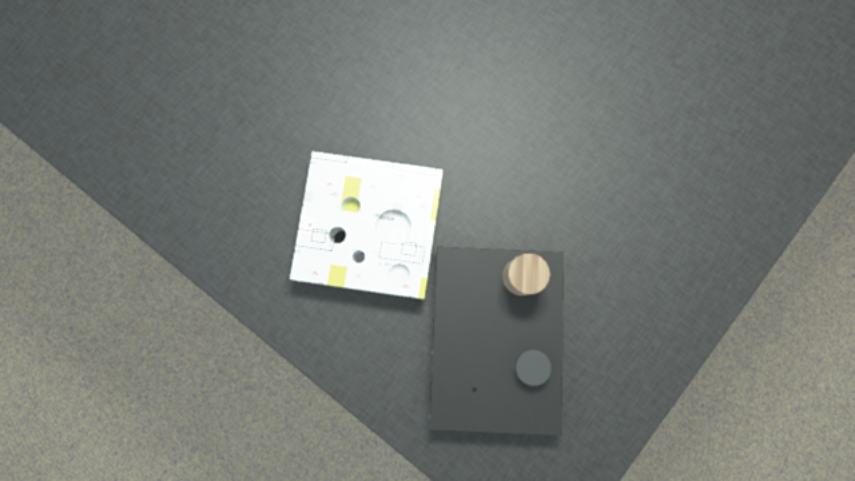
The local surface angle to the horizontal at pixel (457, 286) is 0°.
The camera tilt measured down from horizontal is 83°.
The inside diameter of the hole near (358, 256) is 0.6 in.
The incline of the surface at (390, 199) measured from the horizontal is 0°.
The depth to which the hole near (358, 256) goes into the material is 1.0 in.
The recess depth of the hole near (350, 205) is 0.6 in.
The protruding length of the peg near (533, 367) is 0.5 in.
